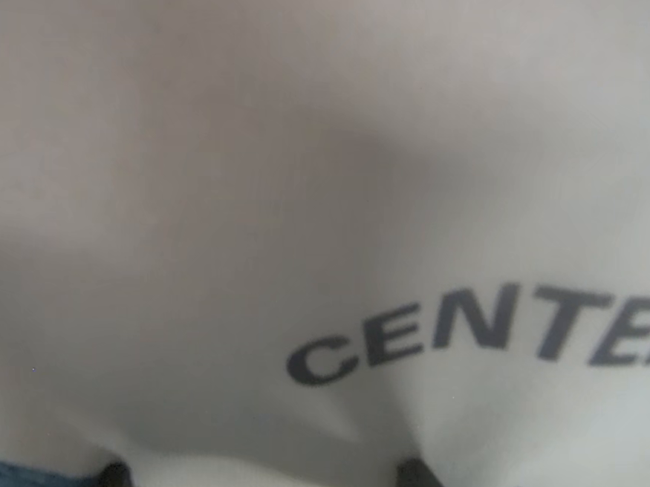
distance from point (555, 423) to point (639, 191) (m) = 0.05
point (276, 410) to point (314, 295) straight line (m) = 0.02
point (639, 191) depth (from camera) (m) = 0.07
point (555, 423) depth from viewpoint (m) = 0.10
